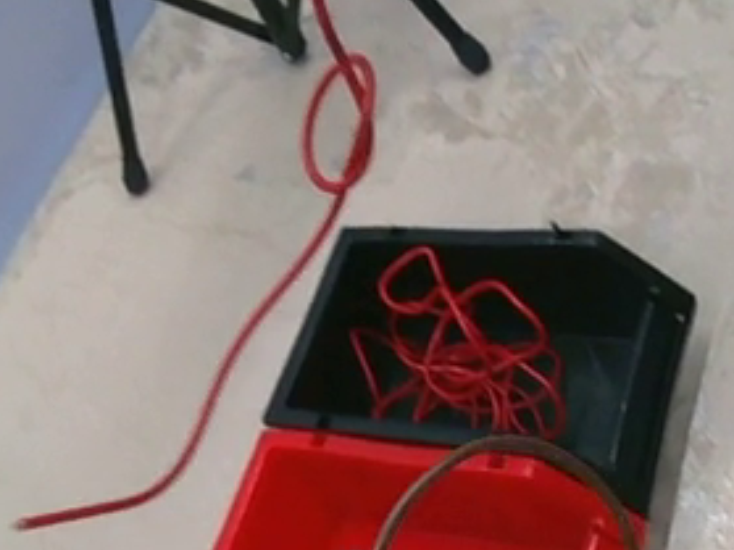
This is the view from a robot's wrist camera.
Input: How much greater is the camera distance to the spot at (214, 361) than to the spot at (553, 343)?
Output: 93 mm
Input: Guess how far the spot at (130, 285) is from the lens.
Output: 713 mm
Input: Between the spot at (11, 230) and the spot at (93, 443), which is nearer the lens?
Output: the spot at (93, 443)
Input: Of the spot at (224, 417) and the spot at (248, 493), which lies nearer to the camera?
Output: the spot at (248, 493)
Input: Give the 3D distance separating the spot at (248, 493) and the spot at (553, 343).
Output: 184 mm
